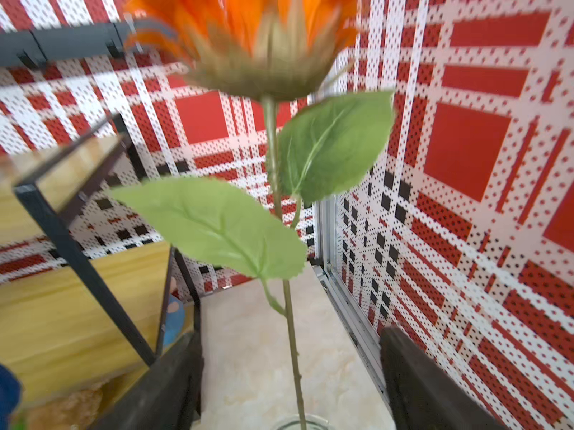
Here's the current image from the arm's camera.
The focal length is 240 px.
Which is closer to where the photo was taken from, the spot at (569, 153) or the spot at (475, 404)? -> the spot at (475, 404)
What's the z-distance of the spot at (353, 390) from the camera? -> roughly 370 mm
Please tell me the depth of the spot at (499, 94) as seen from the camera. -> roughly 180 mm
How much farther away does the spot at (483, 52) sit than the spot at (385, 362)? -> roughly 88 mm
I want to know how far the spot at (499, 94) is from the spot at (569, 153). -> roughly 60 mm
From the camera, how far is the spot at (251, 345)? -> roughly 440 mm
